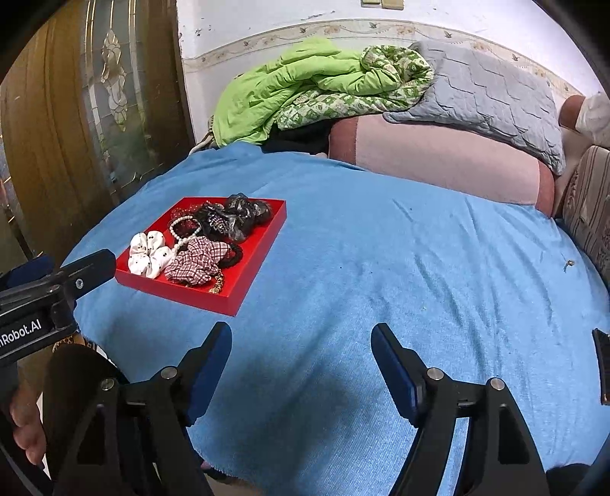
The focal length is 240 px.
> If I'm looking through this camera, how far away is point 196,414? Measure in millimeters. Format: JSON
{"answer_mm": 63}
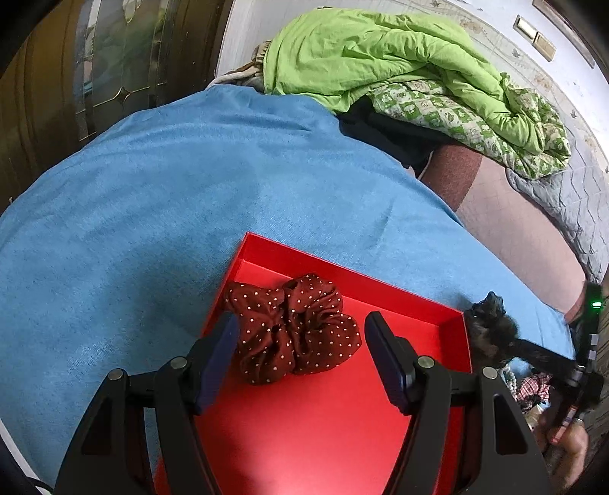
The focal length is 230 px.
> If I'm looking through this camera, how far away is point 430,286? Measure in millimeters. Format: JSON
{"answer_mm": 261}
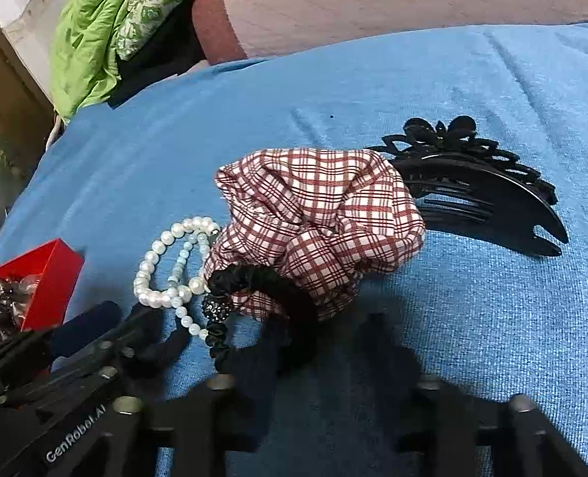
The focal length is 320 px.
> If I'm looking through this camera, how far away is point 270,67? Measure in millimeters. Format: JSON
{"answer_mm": 357}
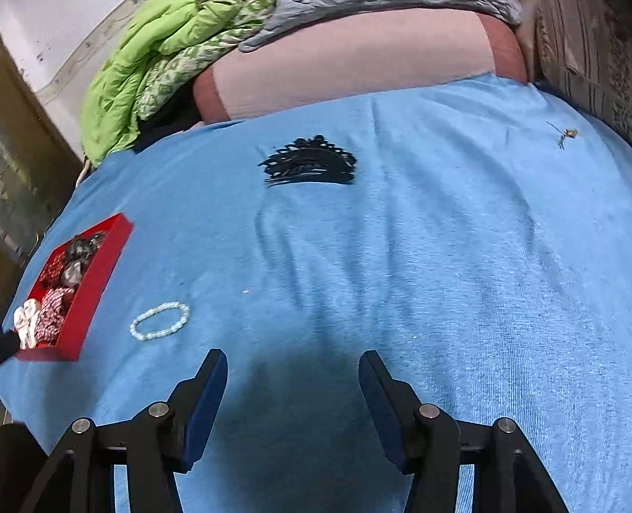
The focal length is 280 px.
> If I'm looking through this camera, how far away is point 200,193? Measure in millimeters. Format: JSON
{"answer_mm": 368}
